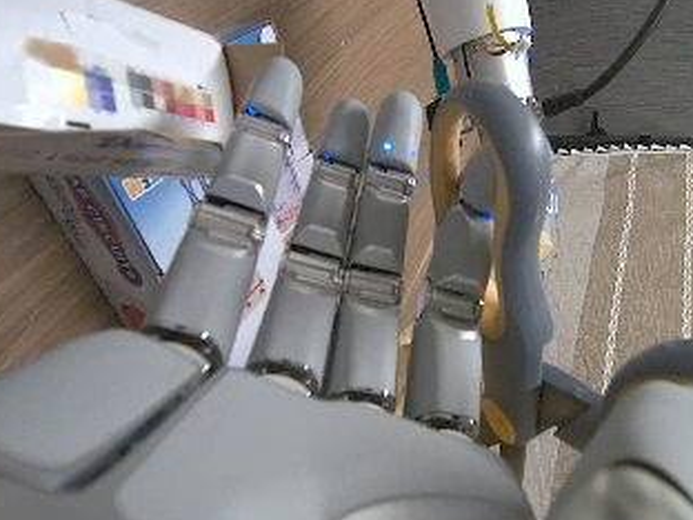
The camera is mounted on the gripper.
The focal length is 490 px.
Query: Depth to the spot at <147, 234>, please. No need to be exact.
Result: approx. 30 centimetres
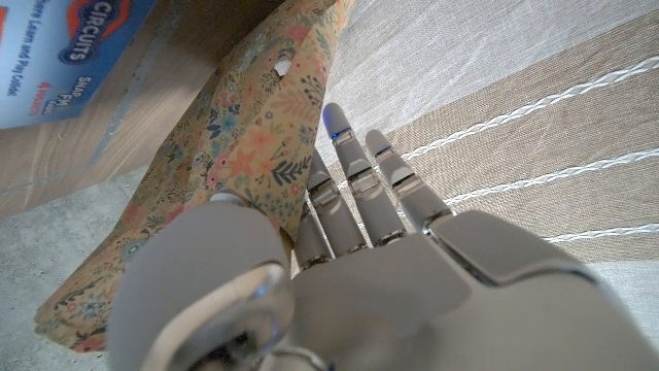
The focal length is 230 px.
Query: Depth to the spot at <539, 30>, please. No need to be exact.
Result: approx. 30 centimetres
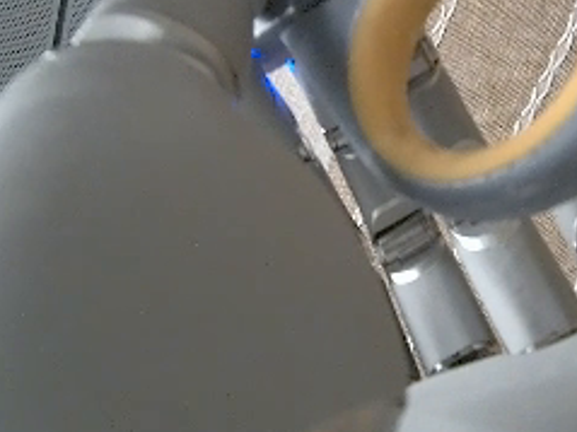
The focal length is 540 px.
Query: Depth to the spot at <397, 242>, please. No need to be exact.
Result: approx. 13 centimetres
